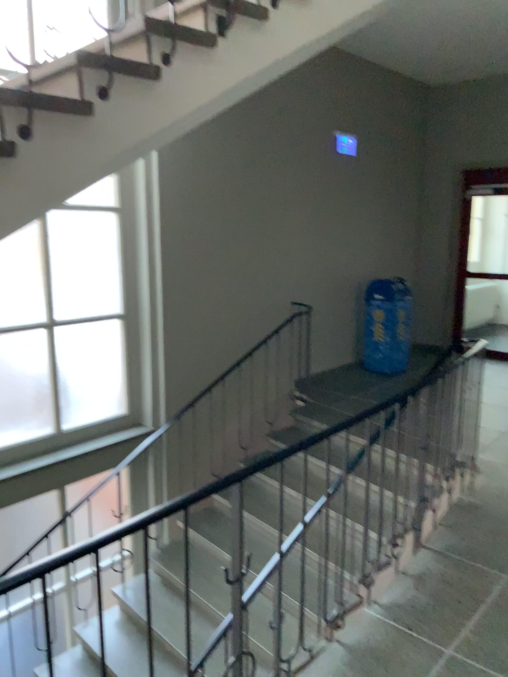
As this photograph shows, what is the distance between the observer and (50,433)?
4254mm

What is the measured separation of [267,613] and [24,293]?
2.68 m

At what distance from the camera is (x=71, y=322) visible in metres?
4.25

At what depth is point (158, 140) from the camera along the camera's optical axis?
228 centimetres

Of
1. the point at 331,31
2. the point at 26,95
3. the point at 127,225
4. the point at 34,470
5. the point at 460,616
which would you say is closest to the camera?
the point at 26,95

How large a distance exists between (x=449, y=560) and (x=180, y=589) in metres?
2.06

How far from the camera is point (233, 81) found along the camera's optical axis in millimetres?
2473

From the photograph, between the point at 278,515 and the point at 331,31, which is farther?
the point at 278,515

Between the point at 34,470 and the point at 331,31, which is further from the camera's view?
the point at 34,470

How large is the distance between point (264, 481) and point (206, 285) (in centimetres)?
173

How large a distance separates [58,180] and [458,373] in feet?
8.76

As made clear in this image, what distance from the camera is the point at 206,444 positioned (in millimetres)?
4891

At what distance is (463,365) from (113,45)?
8.93 ft

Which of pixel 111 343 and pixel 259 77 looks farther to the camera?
pixel 111 343

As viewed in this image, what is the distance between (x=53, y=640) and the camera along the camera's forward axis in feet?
13.6

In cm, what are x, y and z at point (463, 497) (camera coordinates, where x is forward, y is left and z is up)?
(356, -133, -105)

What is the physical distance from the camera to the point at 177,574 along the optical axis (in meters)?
4.19

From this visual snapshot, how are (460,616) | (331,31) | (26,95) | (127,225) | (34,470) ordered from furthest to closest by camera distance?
(127,225)
(34,470)
(331,31)
(460,616)
(26,95)

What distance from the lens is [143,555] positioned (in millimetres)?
4371

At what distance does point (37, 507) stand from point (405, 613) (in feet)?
8.59

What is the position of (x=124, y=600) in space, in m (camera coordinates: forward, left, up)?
(4.22, 0.96, -2.02)

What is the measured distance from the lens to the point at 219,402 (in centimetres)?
485

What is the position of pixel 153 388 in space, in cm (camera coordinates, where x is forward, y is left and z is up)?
(479, 85, -49)
